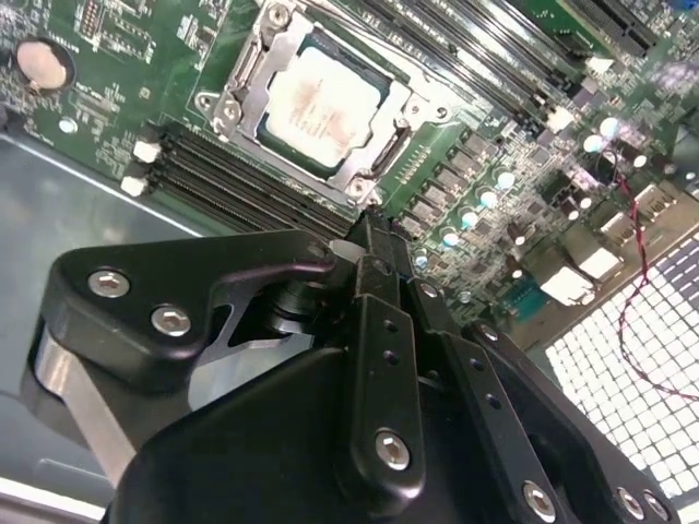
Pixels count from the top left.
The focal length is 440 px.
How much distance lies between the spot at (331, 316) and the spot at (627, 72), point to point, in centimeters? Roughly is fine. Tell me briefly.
The straight-line distance between the spot at (331, 316) and the spot at (627, 72) is 18 centimeters.

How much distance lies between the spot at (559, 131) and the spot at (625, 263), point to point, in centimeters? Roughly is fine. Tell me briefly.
The straight-line distance between the spot at (559, 131) and the spot at (625, 263) is 7 centimeters.

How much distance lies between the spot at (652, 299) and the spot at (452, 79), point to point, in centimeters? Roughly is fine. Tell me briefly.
The straight-line distance between the spot at (652, 299) and the spot at (452, 79) is 13 centimeters.

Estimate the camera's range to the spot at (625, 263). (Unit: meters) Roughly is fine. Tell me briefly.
The camera is separated from the spot at (625, 263) by 0.21 meters.

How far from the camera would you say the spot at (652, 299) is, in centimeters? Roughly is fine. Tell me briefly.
The depth of the spot at (652, 299) is 19 centimeters.

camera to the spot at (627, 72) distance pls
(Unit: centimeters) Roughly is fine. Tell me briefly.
Seen from the camera, the spot at (627, 72) lies at a depth of 19 centimeters.

